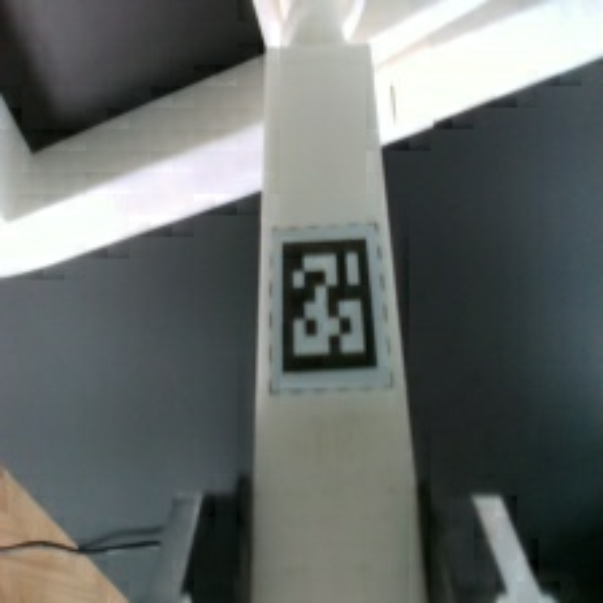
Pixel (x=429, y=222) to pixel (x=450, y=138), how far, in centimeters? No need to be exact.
About 3 cm
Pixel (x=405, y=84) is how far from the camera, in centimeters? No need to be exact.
About 17 cm
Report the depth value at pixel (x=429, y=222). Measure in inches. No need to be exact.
About 10 in
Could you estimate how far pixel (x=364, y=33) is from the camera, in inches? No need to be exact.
About 7 in
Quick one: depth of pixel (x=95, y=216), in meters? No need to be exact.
About 0.20 m
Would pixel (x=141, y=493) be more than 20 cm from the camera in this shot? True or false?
True
